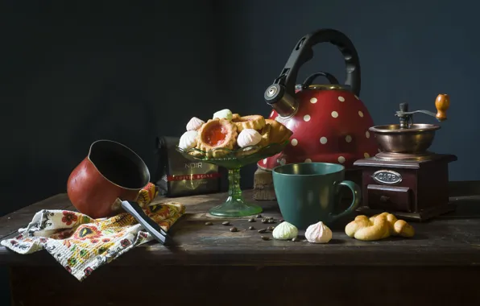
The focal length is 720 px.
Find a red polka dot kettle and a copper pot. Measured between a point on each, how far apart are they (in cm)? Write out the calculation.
Red polka dot kettle: at (320, 109), depth ≈ 123.8 cm
Copper pot: at (111, 184), depth ≈ 108.3 cm
Offset in the image plane ≈ 35.5 cm
Depth offset = 123.8 - 108.3 = 15.5 cm
Straight-line distance = sqrt(offset in the image plane^2 + depth offset^2) = sqrt(35.5^2 + 15.5^2) = 38.7 cm
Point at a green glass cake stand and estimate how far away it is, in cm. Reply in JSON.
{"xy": [233, 174], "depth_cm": 118.2}
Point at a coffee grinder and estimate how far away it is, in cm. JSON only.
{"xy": [407, 168], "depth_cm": 107.1}
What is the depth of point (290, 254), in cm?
96.2
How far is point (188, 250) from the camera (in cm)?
98.2
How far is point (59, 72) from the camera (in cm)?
134.8
